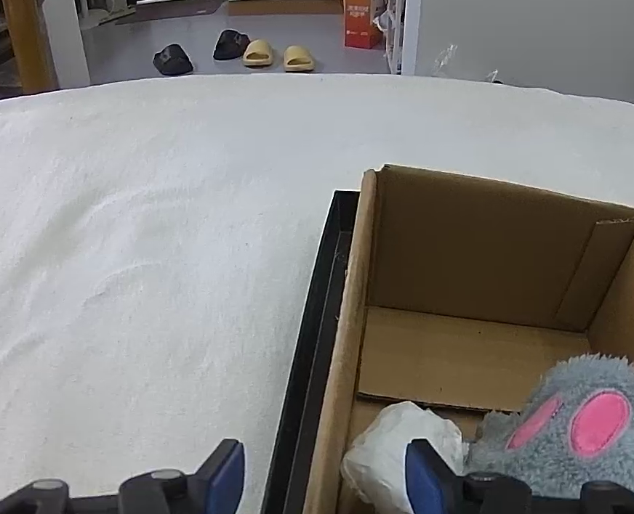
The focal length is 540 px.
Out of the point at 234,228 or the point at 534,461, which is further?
the point at 234,228

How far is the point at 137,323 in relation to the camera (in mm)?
346

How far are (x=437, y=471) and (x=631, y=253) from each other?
0.732ft

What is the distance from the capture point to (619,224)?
0.262 metres

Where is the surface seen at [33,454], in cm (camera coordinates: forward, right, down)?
(26.3, -16.3, 10.8)

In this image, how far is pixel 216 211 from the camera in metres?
0.448

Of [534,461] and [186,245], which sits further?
[186,245]

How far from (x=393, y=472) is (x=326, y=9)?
2.760 meters

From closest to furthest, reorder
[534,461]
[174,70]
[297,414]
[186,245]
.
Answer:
[534,461] → [297,414] → [186,245] → [174,70]

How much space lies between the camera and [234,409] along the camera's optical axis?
29.1 centimetres

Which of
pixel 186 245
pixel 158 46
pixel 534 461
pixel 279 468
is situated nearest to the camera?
pixel 534 461

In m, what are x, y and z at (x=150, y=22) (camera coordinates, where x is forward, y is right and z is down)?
(2.659, -0.895, -1.296)

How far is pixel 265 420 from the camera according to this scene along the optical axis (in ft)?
0.935

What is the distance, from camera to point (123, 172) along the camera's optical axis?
0.508 metres

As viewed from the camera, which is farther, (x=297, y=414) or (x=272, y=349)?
(x=272, y=349)

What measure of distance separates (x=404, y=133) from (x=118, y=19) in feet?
9.416

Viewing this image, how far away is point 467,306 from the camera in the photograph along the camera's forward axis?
0.316 metres

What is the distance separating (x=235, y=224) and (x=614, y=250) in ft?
0.923

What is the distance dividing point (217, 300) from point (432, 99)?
15.66 inches

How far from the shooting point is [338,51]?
2.113 metres

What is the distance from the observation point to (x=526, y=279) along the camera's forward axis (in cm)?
29.7

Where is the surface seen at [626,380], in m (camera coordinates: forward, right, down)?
(0.167, 0.111, 0.041)

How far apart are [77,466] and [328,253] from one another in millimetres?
210
